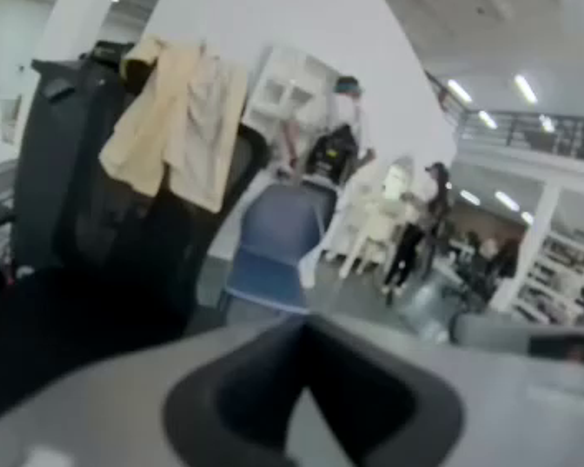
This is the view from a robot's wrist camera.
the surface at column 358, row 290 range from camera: 2.57 meters.
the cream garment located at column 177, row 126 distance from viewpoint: 0.54 meters.
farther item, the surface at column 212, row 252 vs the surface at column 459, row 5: The surface at column 459, row 5.
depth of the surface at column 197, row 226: 0.61 meters.
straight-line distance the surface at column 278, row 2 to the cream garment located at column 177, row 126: 2.25 meters.
